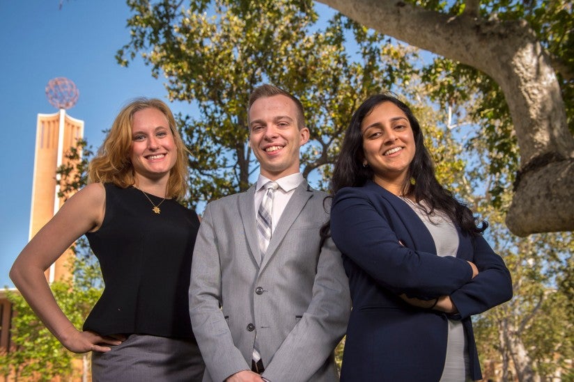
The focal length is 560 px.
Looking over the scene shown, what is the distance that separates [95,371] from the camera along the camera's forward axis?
2.75 meters

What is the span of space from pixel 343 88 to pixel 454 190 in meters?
9.09

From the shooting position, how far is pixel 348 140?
261 cm

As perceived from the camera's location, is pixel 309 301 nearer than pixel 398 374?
No

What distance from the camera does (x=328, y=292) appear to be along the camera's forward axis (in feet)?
7.86

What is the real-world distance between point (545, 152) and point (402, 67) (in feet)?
16.5

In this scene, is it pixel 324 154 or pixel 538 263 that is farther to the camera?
pixel 538 263

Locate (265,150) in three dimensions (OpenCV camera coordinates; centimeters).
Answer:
(-11, -20, 275)

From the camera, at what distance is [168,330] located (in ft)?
8.98

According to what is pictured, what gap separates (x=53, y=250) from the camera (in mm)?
2887

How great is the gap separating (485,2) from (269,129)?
7.70 meters

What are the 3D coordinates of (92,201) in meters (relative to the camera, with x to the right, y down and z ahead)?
(-1.00, 0.05, 2.90)

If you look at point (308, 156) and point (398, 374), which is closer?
point (398, 374)

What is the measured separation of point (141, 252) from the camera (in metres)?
2.82

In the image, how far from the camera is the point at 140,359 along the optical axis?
267cm

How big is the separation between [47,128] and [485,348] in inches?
1553

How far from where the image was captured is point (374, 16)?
700 centimetres

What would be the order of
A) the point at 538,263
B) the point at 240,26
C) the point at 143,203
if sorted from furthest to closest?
the point at 538,263 > the point at 240,26 > the point at 143,203

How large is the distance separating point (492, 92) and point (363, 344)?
30.4 feet

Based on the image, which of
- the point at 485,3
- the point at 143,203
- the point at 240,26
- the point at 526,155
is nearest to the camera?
the point at 143,203

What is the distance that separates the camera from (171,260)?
2873mm

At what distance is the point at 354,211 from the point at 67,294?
1885 centimetres

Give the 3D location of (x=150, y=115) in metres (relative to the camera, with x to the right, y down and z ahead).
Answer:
(-0.77, -0.43, 3.17)
